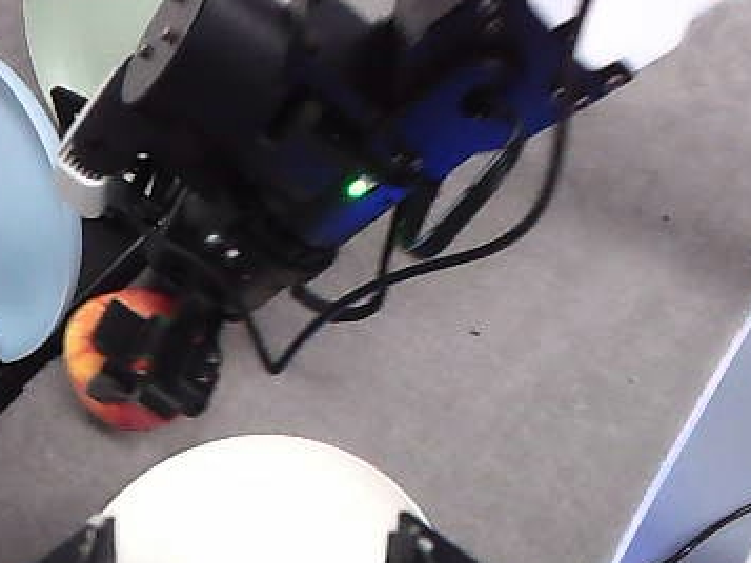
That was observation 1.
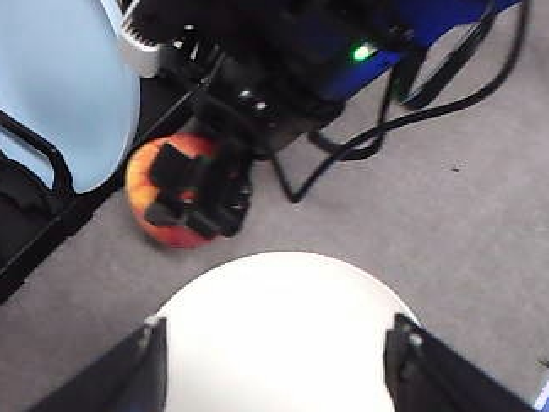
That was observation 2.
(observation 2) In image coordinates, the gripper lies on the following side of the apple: right.
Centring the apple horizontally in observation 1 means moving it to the right.
